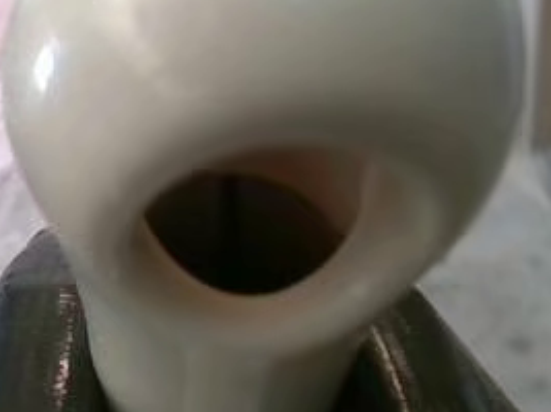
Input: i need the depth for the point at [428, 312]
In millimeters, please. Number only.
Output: 78
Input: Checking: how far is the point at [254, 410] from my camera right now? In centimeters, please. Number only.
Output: 6.4
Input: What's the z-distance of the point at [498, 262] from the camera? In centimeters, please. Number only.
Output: 106.5
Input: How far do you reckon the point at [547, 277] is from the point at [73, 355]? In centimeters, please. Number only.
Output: 102.9
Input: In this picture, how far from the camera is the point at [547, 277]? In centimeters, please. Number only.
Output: 104.0
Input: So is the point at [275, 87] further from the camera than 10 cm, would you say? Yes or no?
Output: No
